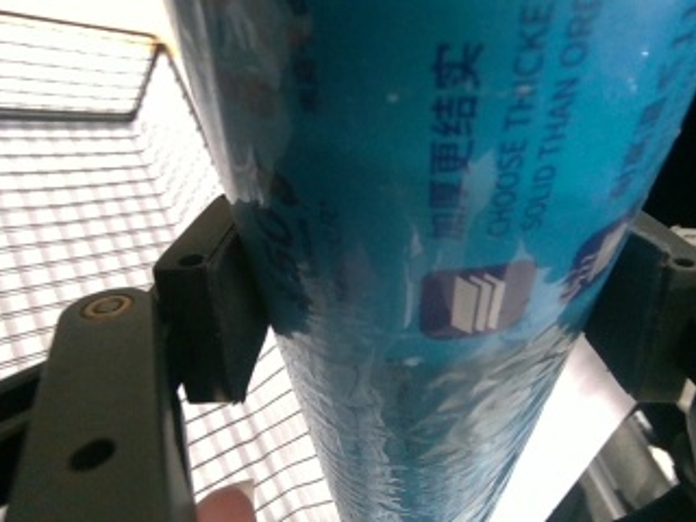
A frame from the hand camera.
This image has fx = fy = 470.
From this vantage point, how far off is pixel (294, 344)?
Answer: 3.5 inches
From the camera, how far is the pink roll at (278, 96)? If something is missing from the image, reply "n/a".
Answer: n/a
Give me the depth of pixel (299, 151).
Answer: 2.2 inches
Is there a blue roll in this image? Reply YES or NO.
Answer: YES
